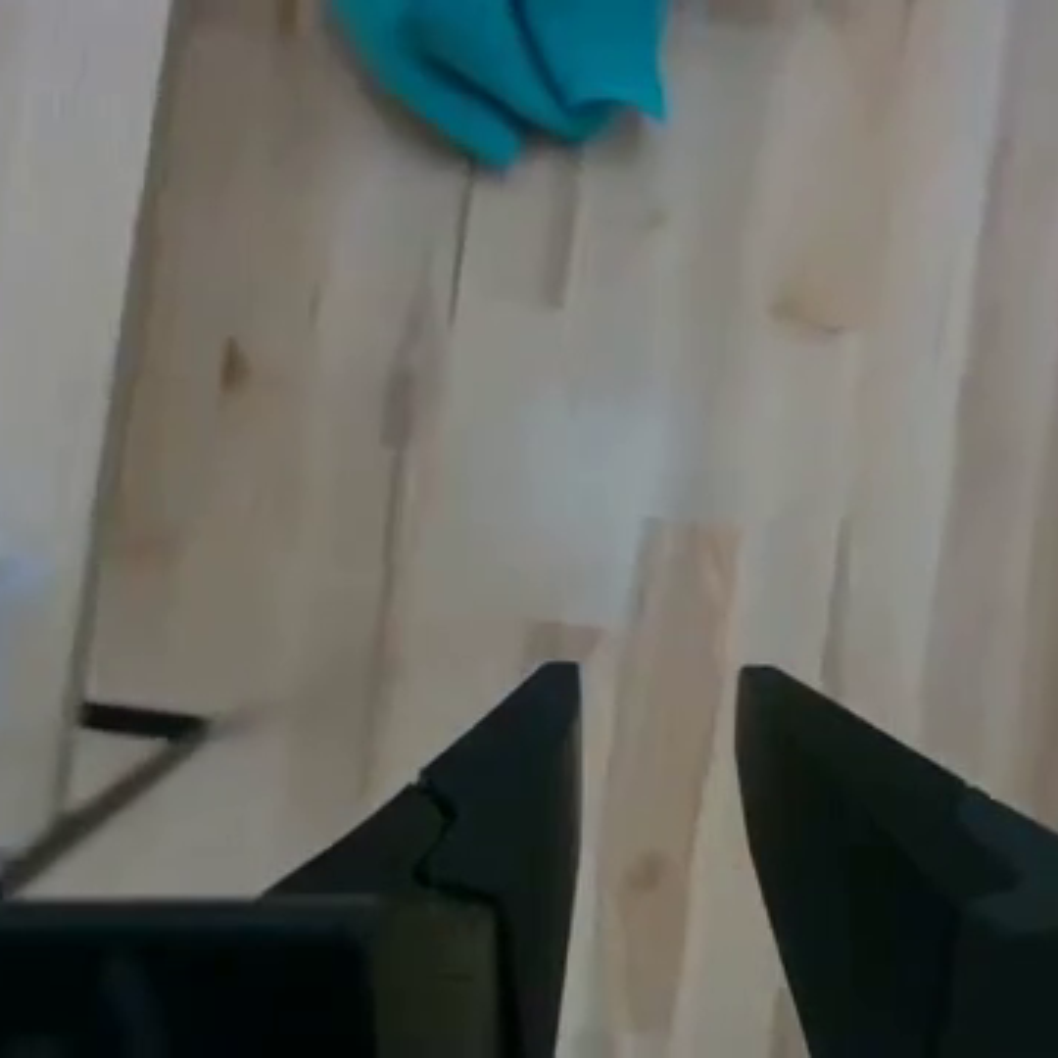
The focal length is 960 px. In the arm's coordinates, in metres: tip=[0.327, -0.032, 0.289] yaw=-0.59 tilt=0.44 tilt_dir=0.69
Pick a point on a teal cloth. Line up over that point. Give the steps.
Teal cloth: at (504, 69)
Going straight down, the gripper lands at: (509, 636)
Gap right in the image ≈ -0.006 m
Gap up in the image ≈ 0.212 m
Image right, in the arm's axes = (cos(yaw), sin(yaw)) = (cos(-0.59), sin(-0.59)) = (0.831, -0.556)
Image up, in the arm's axes = (-sin(yaw), cos(yaw)) = (0.556, 0.831)
Move = gap right × image right + gap up × image up = -0.006 × (0.831, -0.556) + 0.212 × (0.556, 0.831) = (0.113, 0.180) m
Goal = tip + move = (0.327, -0.032) + (0.113, 0.180) = (0.440, 0.148) m
Distance to move = √(0.113² + 0.180²) = 0.213 m
Lined up before the move (within 0.02 m)? 0.213 ≥ 0.02, so no
